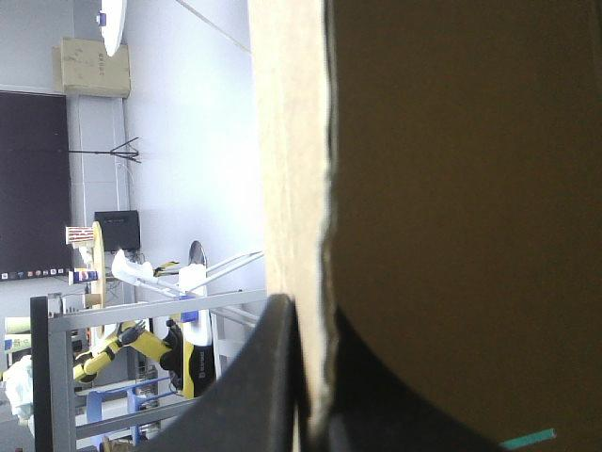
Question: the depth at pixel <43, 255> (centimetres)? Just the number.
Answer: 464.0

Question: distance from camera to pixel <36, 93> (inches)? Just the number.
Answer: 191.2

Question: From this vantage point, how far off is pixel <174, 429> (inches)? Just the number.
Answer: 2.5

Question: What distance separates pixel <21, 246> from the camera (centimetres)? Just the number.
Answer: 455.8

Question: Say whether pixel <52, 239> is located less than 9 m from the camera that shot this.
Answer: yes

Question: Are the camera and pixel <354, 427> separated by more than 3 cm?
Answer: yes

